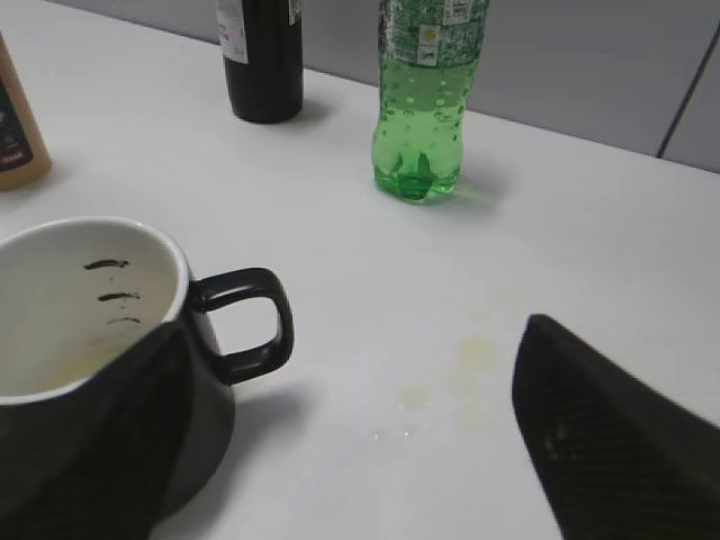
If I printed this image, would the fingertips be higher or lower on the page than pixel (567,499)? Higher
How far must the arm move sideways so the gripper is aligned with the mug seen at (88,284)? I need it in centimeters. Left: 10.1 centimeters
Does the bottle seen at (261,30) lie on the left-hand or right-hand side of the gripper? Left
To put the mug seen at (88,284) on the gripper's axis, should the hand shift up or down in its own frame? Down
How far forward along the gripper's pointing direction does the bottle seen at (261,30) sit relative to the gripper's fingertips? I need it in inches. ~12.0 inches
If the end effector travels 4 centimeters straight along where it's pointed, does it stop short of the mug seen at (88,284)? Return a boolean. True
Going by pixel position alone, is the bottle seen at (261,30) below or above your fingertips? Above
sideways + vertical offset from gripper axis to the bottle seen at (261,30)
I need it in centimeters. Left: 5.8 centimeters / up: 5.3 centimeters
